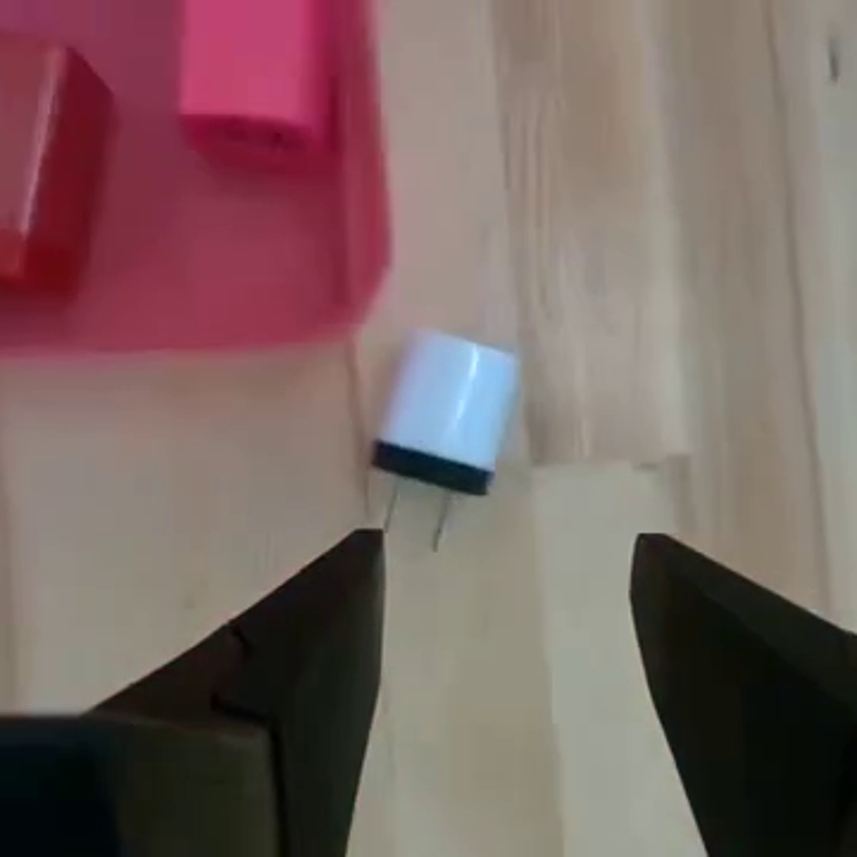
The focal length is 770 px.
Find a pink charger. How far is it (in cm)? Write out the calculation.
Location: (255, 58)
Opposite edges: (182, 83), (332, 83)
Span in the image = 332 - 182 = 150 px
Physical span ≈ 3.4 cm
Distance from the camera = focal length * physical span / span in the image = 770 * 3.4 / 150 = 17.5 cm
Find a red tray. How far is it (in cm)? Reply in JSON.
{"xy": [239, 260], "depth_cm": 20.6}
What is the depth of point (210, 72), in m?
0.173
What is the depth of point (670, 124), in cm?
21.3
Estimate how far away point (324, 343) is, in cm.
20.8
